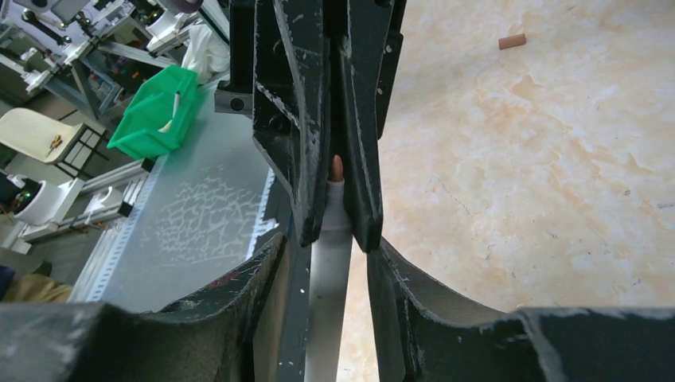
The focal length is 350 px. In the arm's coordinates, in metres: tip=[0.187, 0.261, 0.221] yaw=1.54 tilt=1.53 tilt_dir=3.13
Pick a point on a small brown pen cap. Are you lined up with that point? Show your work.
Small brown pen cap: at (516, 40)
Where the gripper would land if it went straight down: (444, 348)
Error right in the image ≈ 0.164 m
Error up in the image ≈ 0.345 m
Image right, in the arm's axes = (cos(yaw), sin(yaw)) = (cos(1.54), sin(1.54)) = (0.031, 1.000)
Image up, in the arm's axes = (-sin(yaw), cos(yaw)) = (-1.000, 0.031)
Move = error right · image right + error up · image up = 0.164 · (0.031, 1.000) + 0.345 · (-1.000, 0.031) = (-0.340, 0.175) m
Target = tip + move = (0.187, 0.261) + (-0.340, 0.175) = (-0.153, 0.436) m
Length of the move = √((-0.340)² + 0.175²) = 0.382 m
Lined up (within 0.02 m)? 0.382 ≥ 0.02, so no
